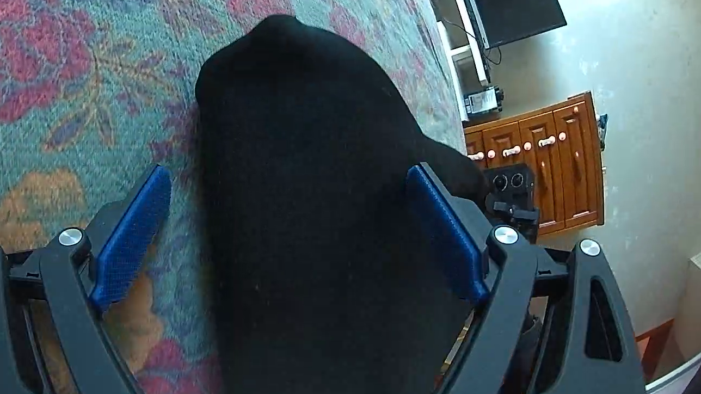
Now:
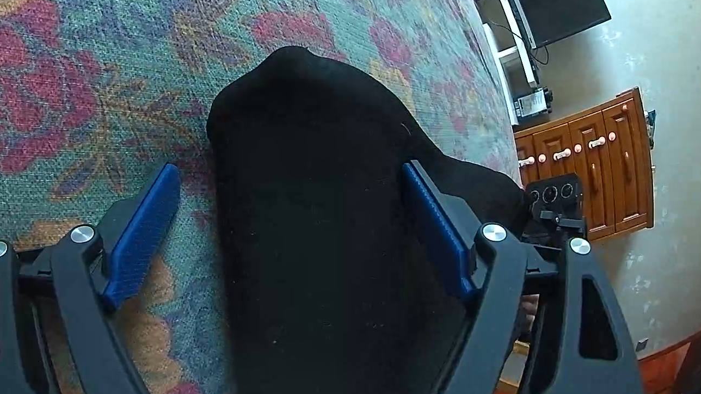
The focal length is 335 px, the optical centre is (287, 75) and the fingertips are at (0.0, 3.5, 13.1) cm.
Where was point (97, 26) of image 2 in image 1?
out of view
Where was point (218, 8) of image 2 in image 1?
out of view
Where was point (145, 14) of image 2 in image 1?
out of view
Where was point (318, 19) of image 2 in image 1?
[283, 1]
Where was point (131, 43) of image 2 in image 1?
[122, 6]
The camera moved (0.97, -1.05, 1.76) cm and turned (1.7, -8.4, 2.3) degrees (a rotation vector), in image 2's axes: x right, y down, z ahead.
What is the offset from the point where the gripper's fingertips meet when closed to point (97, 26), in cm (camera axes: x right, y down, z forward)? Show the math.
Same point in image 1: out of view, so can't triangulate
Depth by eye ≈ 11.6 cm
Right of the camera ≈ -7.6 cm
Down from the camera ≈ -1.9 cm
From the fingertips = (right, down, depth) − fingertips = (-7.6, -1.9, 11.6) − (0.0, 3.5, 13.1) = (-7.6, -5.4, -1.5) cm
Would closing now pinch that exact spot? no
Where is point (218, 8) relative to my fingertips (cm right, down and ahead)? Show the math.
Same point in image 1: out of view, so can't triangulate
Depth by eye ≈ 16.6 cm
Right of the camera = (x − centre x) × depth ÷ focal length = (218 − 287) × 16.6 ÷ 335 = -3.4 cm
Down from the camera = (y − centre y) × depth ÷ focal length = (8 − 75) × 16.6 ÷ 335 = -3.3 cm
From the fingertips = (right, down, depth) − fingertips = (-3.4, -3.3, 16.6) − (0.0, 3.5, 13.1) = (-3.4, -6.8, 3.5) cm
Would closing now pinch that exact spot? no
